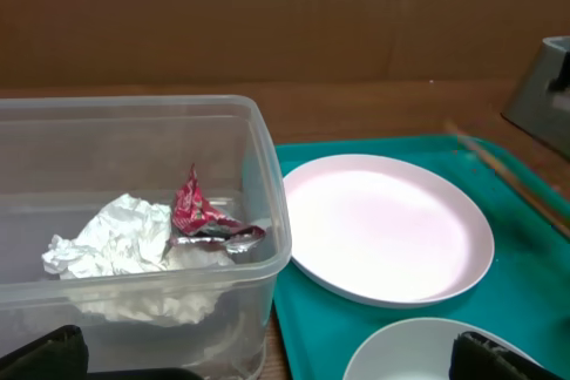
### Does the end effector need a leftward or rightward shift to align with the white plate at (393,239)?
right

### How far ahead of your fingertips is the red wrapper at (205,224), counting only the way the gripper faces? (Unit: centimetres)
15.5 centimetres

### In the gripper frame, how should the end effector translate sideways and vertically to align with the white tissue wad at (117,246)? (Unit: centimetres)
left 10.5 centimetres, then down 6.4 centimetres

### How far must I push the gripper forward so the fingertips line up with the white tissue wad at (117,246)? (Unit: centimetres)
15.4 centimetres

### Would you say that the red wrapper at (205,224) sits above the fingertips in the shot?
yes

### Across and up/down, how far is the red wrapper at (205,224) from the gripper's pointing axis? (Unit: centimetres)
left 4.3 centimetres, then down 4.8 centimetres

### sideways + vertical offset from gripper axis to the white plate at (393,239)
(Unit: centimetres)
right 10.6 centimetres, then down 9.4 centimetres

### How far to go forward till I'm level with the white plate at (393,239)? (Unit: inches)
8.4 inches

